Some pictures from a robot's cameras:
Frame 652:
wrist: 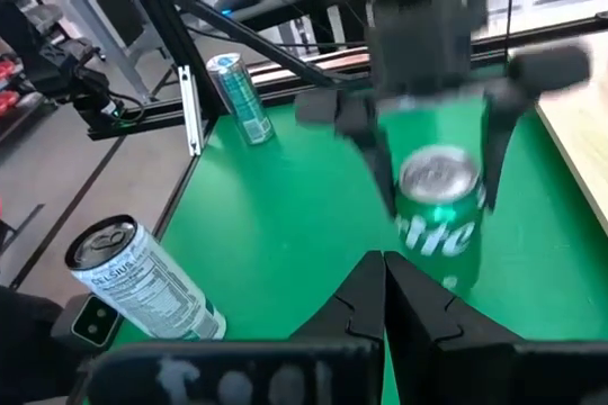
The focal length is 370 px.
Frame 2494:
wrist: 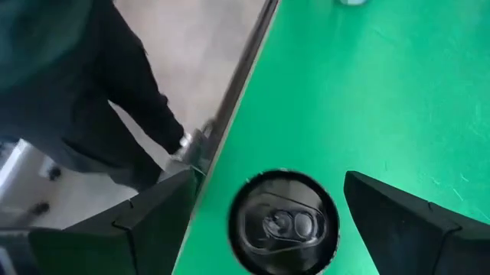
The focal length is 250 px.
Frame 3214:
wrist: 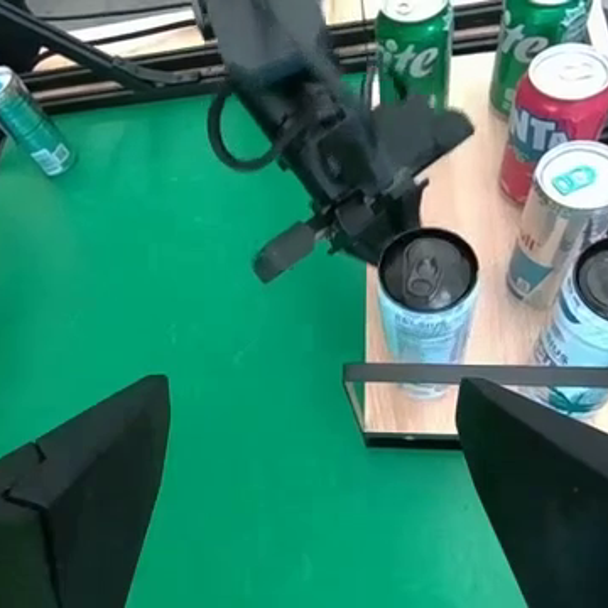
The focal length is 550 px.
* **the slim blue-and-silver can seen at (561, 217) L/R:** right
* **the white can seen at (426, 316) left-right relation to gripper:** right
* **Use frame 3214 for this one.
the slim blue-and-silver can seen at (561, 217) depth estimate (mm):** 339
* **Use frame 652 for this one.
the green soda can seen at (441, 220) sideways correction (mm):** right: 51
